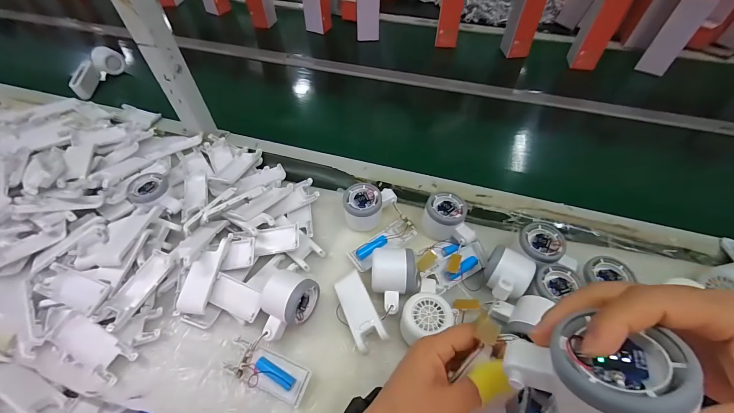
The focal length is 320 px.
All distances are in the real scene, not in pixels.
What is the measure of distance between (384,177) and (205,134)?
364mm

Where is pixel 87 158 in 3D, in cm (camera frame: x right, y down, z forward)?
(-49.7, -8.6, 56.0)

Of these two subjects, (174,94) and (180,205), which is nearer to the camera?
(180,205)

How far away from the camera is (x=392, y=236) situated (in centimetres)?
47.3

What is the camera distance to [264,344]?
1.241 feet

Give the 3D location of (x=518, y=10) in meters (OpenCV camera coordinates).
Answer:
(0.380, -0.494, 0.791)

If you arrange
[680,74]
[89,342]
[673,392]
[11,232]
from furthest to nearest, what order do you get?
[680,74]
[11,232]
[89,342]
[673,392]

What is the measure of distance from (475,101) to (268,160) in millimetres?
899

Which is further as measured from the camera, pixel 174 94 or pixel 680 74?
pixel 680 74

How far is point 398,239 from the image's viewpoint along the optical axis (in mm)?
472

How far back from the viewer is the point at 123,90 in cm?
82.2

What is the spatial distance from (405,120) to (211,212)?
1.045 metres

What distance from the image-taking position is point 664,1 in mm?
765

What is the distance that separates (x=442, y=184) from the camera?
0.569m

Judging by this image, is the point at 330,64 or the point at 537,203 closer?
the point at 537,203

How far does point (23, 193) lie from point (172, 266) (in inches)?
10.76

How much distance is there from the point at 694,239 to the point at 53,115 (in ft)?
4.080

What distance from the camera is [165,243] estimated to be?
0.467m

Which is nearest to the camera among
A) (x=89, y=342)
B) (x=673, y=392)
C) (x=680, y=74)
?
(x=673, y=392)

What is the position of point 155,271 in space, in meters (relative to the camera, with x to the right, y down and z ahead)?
(-0.287, 0.088, 0.429)

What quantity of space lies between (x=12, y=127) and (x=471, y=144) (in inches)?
50.81

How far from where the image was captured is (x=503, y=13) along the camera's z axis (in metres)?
0.960

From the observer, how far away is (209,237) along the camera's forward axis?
0.442 meters
